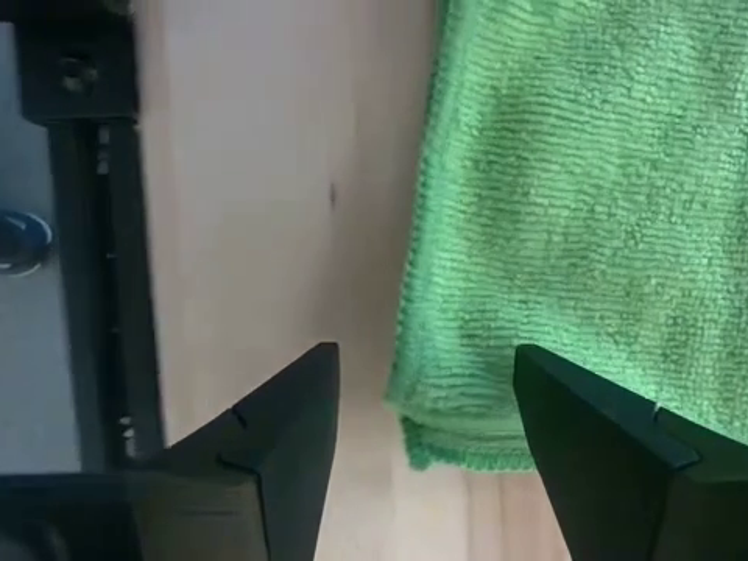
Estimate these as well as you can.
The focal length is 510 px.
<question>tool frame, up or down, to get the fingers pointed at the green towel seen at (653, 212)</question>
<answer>up</answer>
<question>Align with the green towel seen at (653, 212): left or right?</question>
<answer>right</answer>
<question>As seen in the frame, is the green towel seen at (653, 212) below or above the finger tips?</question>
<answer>above</answer>
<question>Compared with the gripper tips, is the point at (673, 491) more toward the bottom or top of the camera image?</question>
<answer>bottom</answer>
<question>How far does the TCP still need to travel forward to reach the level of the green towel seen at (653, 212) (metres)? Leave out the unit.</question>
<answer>0.02</answer>
